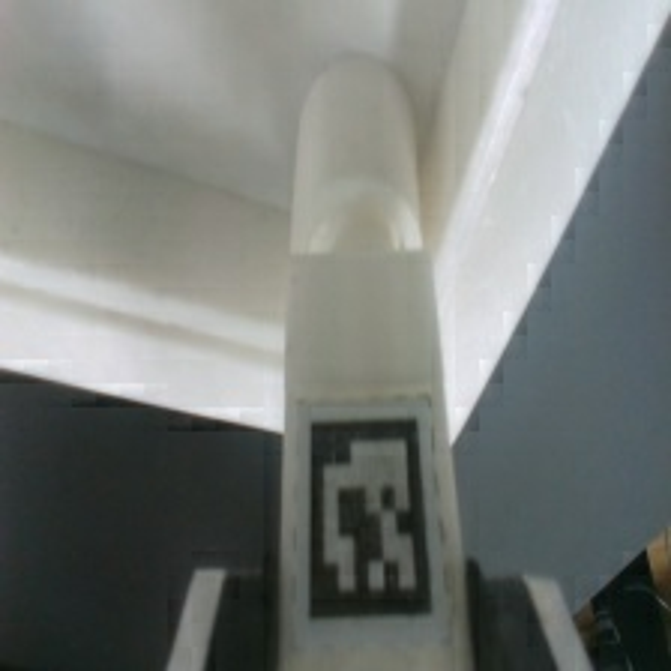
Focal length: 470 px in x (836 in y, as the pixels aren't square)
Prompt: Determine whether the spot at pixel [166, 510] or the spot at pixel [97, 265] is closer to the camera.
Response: the spot at pixel [97, 265]

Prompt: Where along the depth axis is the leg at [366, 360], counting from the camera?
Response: approx. 7.8 cm

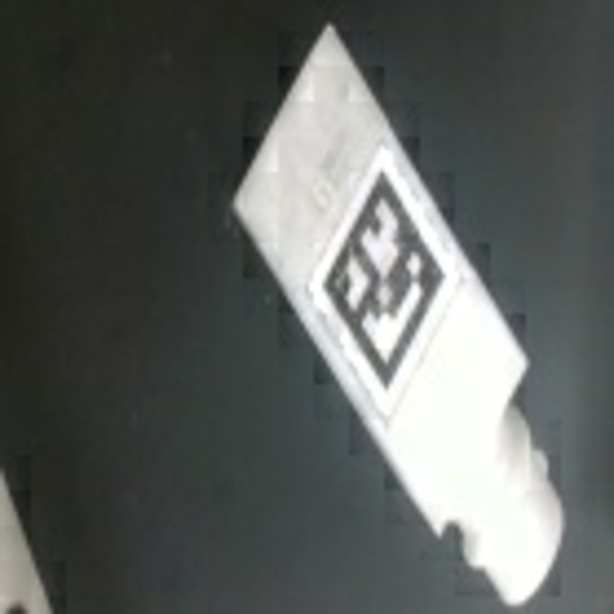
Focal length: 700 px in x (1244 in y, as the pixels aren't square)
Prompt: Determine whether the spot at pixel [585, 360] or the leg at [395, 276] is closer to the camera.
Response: the leg at [395, 276]

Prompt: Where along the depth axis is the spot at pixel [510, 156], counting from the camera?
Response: approx. 18.7 cm

